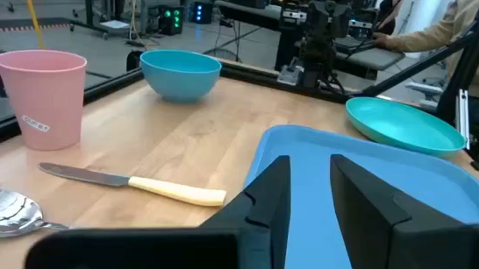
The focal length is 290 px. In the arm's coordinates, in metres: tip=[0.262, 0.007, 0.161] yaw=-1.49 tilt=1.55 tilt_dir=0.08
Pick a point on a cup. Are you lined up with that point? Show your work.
Cup: pixel (42, 96)
Spot straight below the gripper: below the image
Error right in the image ~ -0.264 m
Error up in the image ~ 0.203 m
Image right, in the arm's axes = (cos(yaw), sin(yaw)) = (cos(-1.49), sin(-1.49)) = (0.081, -0.997)
Image up, in the arm's axes = (-sin(yaw), cos(yaw)) = (0.997, 0.081)
Move = error right * image right + error up * image up = -0.264 * (0.081, -0.997) + 0.203 * (0.997, 0.081) = (0.181, 0.280) m
New position = tip + move = (0.262, 0.007) + (0.181, 0.280) = (0.443, 0.287) m
Distance to move = sqrt(0.181**2 + 0.280**2) = 0.333 m
Lined up (within 0.02 m)? 0.333 >= 0.02, so no
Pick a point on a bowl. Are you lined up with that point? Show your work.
Bowl: pixel (181, 72)
Spot straight below the gripper: below the image
Error right in the image ~ -0.174 m
Error up in the image ~ 0.395 m
Image right, in the arm's axes = (cos(yaw), sin(yaw)) = (cos(-1.49), sin(-1.49)) = (0.081, -0.997)
Image up, in the arm's axes = (-sin(yaw), cos(yaw)) = (0.997, 0.081)
Move = error right * image right + error up * image up = -0.174 * (0.081, -0.997) + 0.395 * (0.997, 0.081) = (0.380, 0.205) m
New position = tip + move = (0.262, 0.007) + (0.380, 0.205) = (0.642, 0.212) m
Distance to move = sqrt(0.380**2 + 0.205**2) = 0.432 m
Lined up (within 0.02 m)? 0.432 >= 0.02, so no
